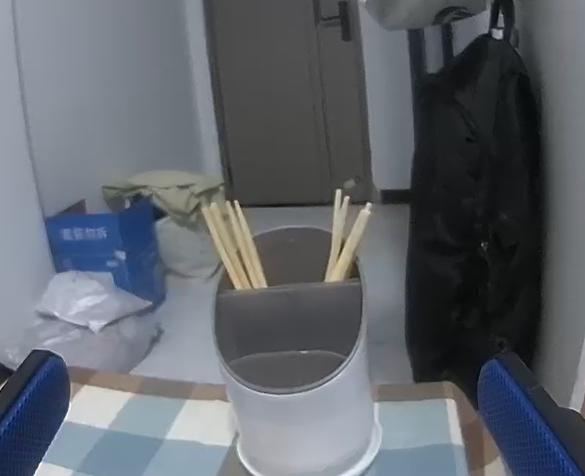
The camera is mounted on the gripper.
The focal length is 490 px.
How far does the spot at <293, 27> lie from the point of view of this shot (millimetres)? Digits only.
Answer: 2387
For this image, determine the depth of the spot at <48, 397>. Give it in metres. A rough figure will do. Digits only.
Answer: 0.10
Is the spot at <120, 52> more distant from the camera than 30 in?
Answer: yes
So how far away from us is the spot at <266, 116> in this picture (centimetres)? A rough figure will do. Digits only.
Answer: 257
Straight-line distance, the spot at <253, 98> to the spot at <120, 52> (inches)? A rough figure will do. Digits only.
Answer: 35
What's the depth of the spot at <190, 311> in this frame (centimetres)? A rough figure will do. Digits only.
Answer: 156
